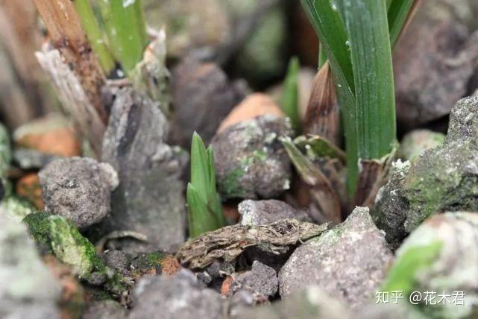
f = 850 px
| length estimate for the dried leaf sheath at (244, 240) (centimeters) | 3.5 |
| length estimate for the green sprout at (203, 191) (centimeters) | 2.4 |
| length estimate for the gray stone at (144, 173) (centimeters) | 4.2 |
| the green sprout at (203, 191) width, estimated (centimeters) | 0.7 |
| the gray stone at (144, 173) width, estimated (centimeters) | 1.7 |
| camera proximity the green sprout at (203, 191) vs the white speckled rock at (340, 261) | white speckled rock |
